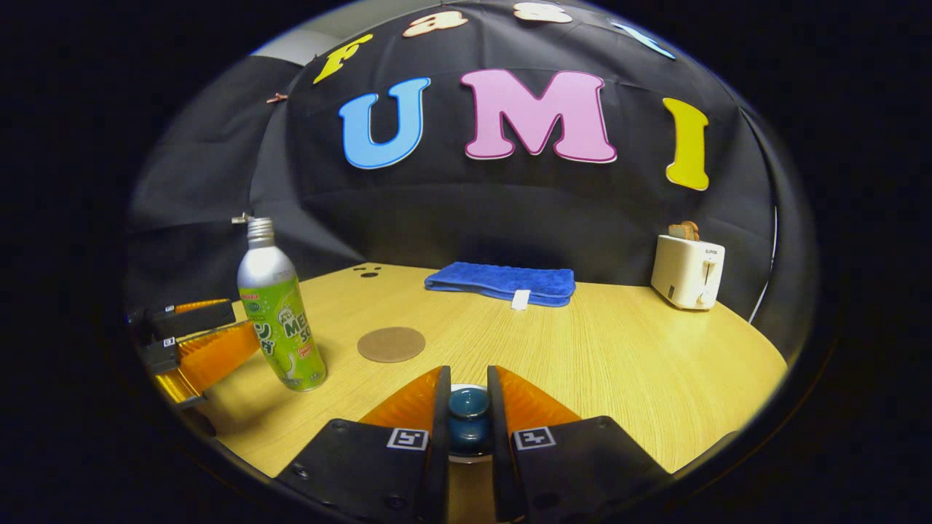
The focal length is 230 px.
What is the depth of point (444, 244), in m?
0.701
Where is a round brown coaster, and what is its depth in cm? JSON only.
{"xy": [389, 344], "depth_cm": 30.7}
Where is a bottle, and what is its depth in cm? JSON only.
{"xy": [266, 277], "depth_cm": 13.7}
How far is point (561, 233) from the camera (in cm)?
58.0
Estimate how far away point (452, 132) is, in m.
0.520
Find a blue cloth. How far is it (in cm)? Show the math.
Location: (493, 281)
Endpoints: (426, 279), (574, 288)
Span in pixels = √((574 − 426)² + (288 − 279)²) = 148 px
Real span ≈ 37.7 cm
Distance from the camera = focal length × real span ÷ span in pixels = 230 × 37.7 ÷ 148 = 58.6 cm
